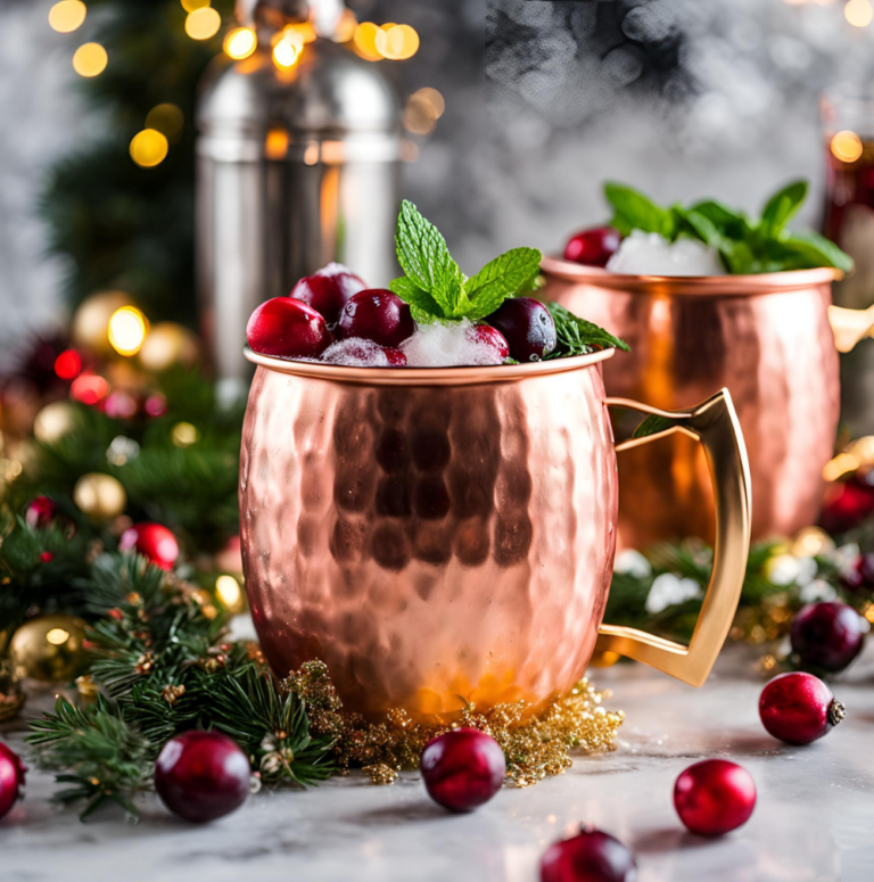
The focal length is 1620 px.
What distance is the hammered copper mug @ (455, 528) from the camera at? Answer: 0.392 m
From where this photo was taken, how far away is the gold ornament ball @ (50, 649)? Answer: 0.455 m
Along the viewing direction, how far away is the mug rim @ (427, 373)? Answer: 0.386 m
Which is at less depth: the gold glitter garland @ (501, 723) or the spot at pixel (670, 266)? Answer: The gold glitter garland @ (501, 723)
